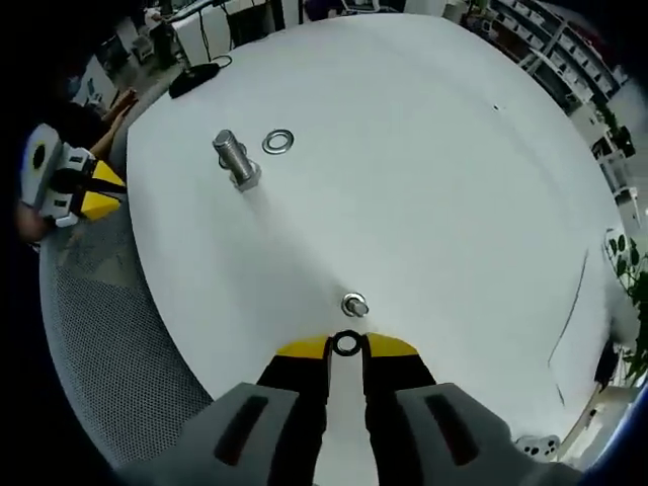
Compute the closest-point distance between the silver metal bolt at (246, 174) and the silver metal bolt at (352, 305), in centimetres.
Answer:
13.8
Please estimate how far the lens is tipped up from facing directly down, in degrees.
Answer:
14
